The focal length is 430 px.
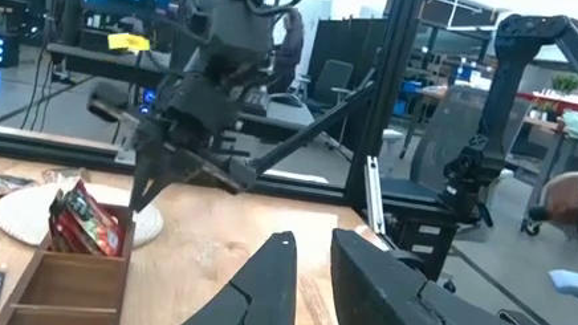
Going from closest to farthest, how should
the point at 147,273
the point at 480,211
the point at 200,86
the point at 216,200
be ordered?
the point at 200,86, the point at 147,273, the point at 216,200, the point at 480,211

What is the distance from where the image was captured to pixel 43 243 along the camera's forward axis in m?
0.359

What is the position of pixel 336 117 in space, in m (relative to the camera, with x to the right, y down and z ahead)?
(0.084, -0.081, 0.782)

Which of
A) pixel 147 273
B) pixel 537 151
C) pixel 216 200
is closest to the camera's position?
pixel 147 273

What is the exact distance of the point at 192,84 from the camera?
1.275 feet

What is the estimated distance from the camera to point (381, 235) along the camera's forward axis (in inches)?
28.55

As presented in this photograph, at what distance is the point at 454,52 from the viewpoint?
15.400 ft

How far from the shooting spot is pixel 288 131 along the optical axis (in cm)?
121.8

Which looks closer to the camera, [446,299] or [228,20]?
[446,299]

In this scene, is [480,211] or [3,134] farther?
[480,211]

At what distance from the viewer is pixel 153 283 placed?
0.437m

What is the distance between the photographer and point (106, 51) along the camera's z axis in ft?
3.969

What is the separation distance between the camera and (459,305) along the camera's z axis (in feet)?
0.220

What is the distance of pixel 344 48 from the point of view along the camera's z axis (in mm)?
4574

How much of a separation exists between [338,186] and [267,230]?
0.944 feet

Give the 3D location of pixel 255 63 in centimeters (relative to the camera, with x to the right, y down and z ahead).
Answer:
(-3.2, -9.1, 39.6)

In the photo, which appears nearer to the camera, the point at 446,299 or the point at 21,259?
the point at 446,299

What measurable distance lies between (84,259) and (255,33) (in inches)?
9.90

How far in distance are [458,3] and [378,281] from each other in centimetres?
522.4

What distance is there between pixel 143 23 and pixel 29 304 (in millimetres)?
1316

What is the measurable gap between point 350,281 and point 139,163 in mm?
356

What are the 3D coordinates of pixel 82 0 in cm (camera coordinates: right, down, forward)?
(-55.0, -43.1, 111.7)
